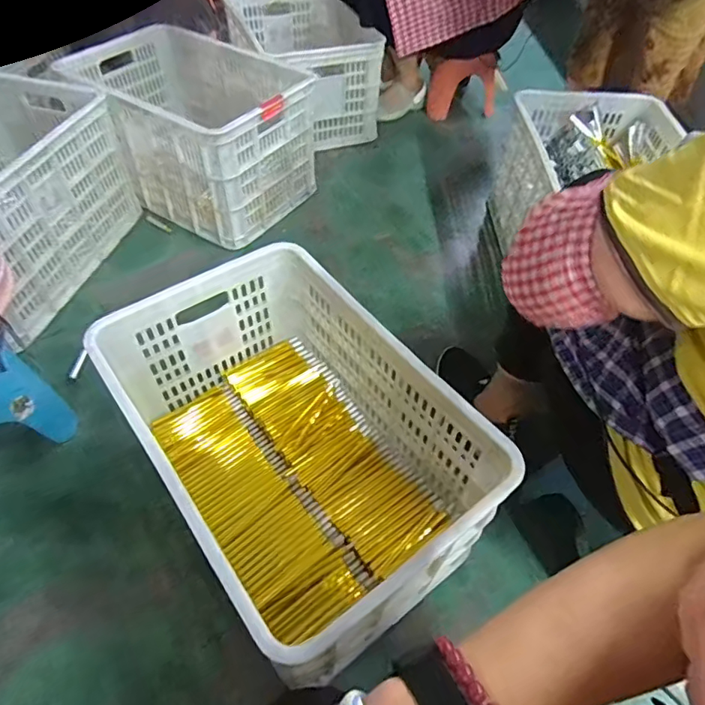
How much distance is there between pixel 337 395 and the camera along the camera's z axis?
0.935 meters

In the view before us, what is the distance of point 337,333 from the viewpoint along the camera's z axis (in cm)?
84.1

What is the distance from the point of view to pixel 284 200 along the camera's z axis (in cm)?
134.0

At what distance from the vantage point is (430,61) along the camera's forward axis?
164.4 centimetres

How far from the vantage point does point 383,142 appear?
1.617 meters

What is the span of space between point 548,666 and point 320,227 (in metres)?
1.205

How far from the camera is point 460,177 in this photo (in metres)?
1.486

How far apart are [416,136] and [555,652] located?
1.604 meters

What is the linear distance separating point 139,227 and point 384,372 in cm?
86.6

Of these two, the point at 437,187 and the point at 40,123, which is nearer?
the point at 40,123

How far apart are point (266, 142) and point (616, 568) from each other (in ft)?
3.684

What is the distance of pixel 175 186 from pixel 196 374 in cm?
56.8

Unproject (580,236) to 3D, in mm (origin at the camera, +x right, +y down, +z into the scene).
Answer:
(183, -93, 407)

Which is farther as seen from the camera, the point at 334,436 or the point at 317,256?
the point at 317,256

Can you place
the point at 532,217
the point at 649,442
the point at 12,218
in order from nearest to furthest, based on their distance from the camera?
the point at 532,217
the point at 649,442
the point at 12,218

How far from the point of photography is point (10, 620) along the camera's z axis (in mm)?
751

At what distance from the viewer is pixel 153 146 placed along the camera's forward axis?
1.154 metres

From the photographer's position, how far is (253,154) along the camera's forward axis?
3.750 ft

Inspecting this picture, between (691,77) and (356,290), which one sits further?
(691,77)

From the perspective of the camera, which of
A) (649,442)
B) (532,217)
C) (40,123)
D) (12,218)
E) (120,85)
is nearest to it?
(532,217)

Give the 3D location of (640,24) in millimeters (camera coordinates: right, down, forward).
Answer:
(731, -832, 1288)

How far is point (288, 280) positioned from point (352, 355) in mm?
177

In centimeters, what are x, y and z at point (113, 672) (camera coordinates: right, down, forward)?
(-33.4, 44.8, 71.2)
